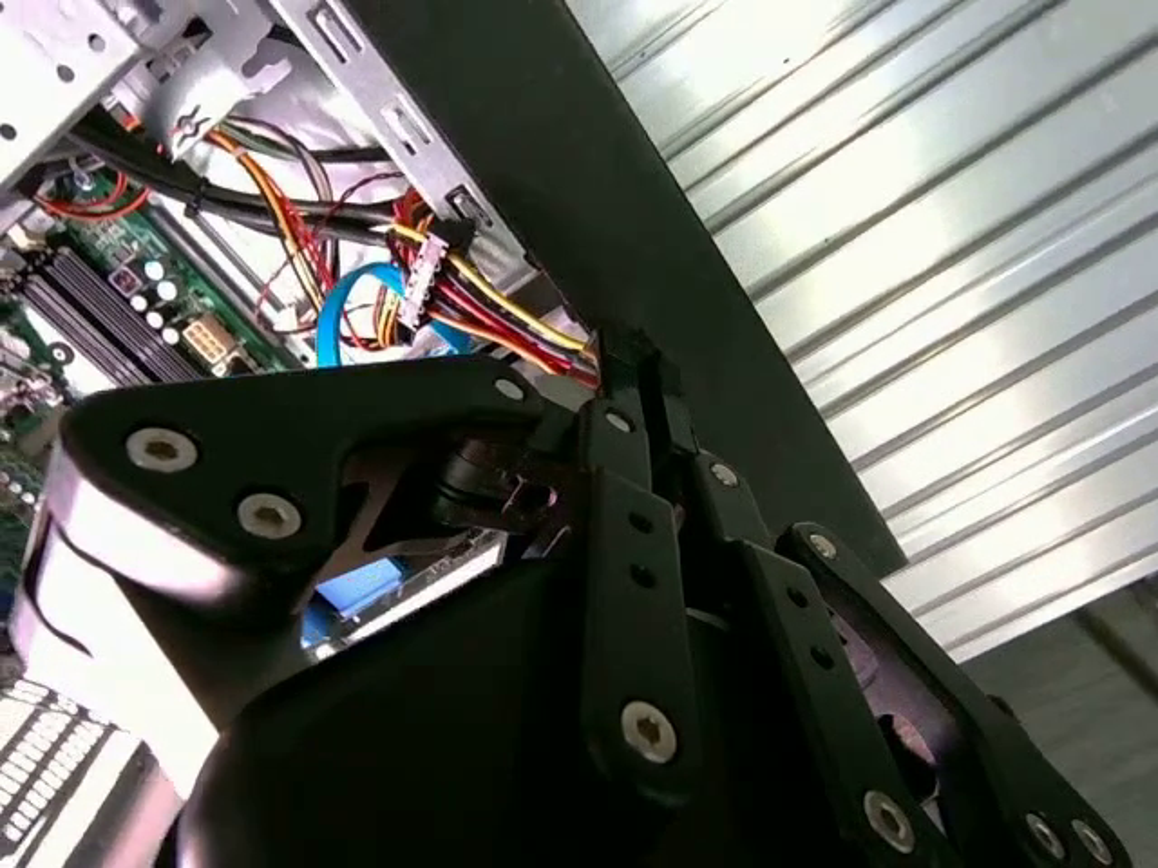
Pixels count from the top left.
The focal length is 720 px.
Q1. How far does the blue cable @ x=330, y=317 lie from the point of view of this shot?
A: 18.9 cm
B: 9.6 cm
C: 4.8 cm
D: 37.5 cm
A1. A: 18.9 cm

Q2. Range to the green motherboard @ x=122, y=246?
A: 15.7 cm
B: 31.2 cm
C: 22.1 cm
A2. B: 31.2 cm

